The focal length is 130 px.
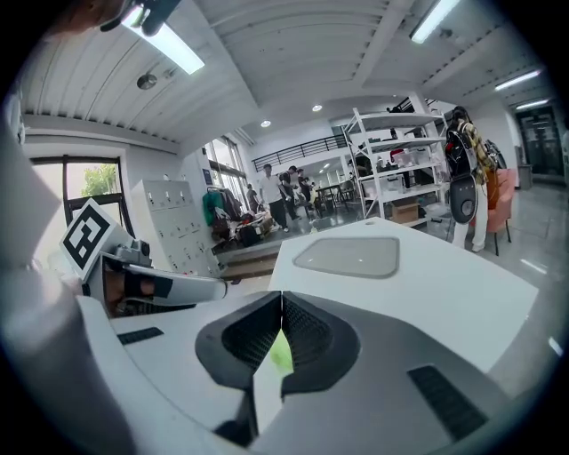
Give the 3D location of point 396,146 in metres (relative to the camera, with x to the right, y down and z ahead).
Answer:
(1.787, -1.253, 1.590)

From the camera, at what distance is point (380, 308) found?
205 millimetres

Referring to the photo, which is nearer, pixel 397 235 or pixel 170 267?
pixel 397 235

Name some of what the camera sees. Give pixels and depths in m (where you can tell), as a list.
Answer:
- tray [348, 256]: 0.425 m
- green cabbage [281, 351]

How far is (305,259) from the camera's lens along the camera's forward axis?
0.50m

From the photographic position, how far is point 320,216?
318.5 centimetres

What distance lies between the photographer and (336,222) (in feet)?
8.04

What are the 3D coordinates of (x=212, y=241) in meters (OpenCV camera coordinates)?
(-1.641, 0.386, 2.881)

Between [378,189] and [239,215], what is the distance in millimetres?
3149

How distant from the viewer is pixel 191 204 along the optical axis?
199.8 centimetres

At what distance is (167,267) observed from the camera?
4.566ft

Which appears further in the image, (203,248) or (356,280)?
(203,248)

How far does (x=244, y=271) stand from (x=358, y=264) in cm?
205.2

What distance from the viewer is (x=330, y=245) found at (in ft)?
1.80

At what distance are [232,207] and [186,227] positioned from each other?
1.57 metres

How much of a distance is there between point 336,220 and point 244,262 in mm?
1939

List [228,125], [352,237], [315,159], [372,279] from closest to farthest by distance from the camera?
[372,279]
[352,237]
[228,125]
[315,159]

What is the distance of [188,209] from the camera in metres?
1.91
